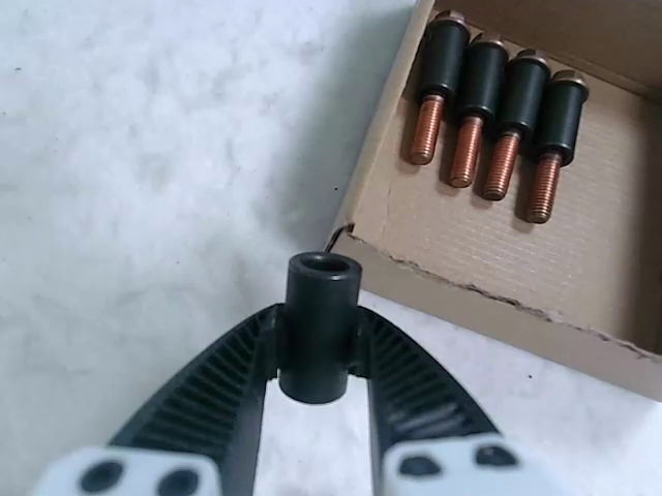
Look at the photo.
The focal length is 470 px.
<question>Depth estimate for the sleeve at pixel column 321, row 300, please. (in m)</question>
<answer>roughly 0.118 metres</answer>
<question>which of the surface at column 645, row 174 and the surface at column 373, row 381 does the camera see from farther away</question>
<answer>the surface at column 645, row 174</answer>
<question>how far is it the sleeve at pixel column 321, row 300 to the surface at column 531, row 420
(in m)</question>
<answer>roughly 0.108 metres</answer>
